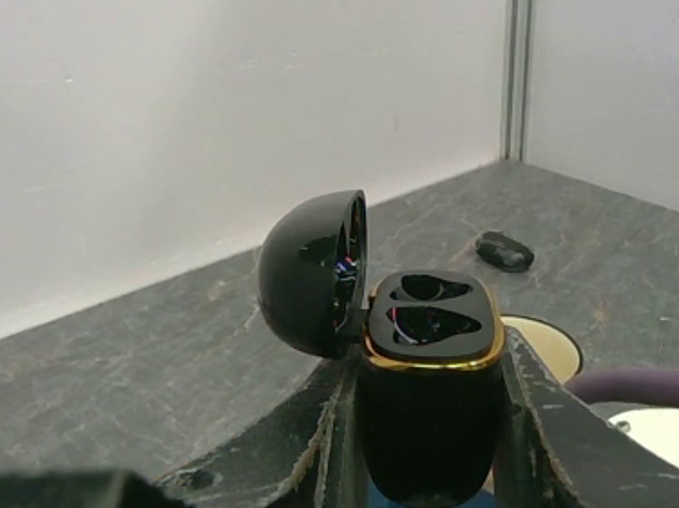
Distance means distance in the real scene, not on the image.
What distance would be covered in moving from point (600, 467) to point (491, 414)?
3.3 centimetres

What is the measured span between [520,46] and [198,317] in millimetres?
591

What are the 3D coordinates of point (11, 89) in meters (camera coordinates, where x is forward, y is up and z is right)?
(0.622, 0.135, -0.265)

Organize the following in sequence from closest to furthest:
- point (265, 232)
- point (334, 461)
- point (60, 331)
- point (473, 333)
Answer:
point (334, 461)
point (473, 333)
point (60, 331)
point (265, 232)

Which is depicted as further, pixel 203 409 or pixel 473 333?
pixel 203 409

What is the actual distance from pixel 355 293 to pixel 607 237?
2.296 feet

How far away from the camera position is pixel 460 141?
97.4 centimetres

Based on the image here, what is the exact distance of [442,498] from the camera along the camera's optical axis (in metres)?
0.117

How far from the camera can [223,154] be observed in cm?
76.0

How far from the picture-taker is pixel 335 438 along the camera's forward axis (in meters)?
0.093

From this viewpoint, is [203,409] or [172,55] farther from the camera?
[172,55]

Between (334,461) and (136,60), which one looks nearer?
(334,461)

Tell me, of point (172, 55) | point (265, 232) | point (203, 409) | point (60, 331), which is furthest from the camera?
point (265, 232)

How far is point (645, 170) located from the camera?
0.865 m

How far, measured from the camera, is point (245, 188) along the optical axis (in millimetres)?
788

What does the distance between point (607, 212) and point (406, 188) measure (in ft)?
0.852

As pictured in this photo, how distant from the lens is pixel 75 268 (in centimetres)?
70.4

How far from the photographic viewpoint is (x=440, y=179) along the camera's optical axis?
37.68 inches

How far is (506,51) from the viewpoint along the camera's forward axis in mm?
968

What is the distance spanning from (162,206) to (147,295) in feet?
0.309

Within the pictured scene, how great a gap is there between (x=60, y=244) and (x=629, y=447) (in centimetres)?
67.1

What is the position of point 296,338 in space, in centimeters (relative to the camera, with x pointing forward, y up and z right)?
(10.6, -1.2, -0.6)

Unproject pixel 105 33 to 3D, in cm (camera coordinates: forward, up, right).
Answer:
(65.2, 19.3, -20.1)
